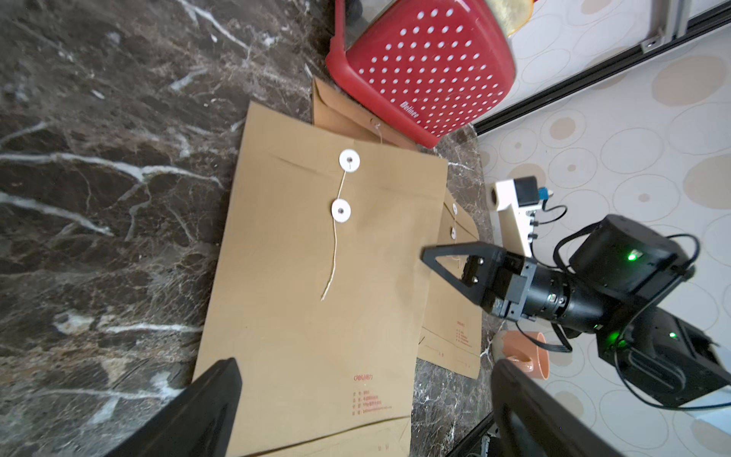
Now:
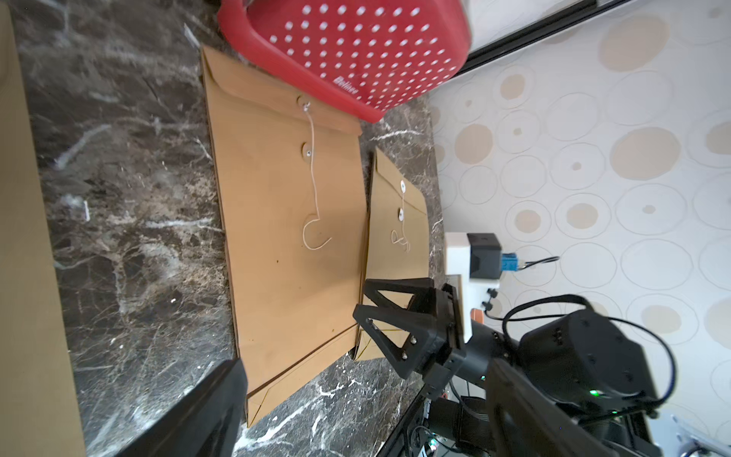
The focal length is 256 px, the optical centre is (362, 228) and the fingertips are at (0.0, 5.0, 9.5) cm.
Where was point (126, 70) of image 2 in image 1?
[272, 84]
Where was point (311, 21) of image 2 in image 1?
[390, 55]
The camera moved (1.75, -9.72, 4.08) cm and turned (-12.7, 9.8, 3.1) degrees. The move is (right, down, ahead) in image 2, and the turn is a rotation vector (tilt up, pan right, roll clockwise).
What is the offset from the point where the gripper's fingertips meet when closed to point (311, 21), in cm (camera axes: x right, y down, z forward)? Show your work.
Same point in image 1: (390, 55)
Lens distortion: small, but non-square pixels can throw off triangulation
Estimated depth ≈ 23.3 cm
Right of the camera ≈ -4.6 cm
Down from the camera ≈ -17.7 cm
Offset = (right, down, depth) - fingertips = (-4.6, -17.7, 23.3) - (0.0, 5.0, 9.5) = (-4.6, -22.7, 13.8) cm
Between the fingers? no
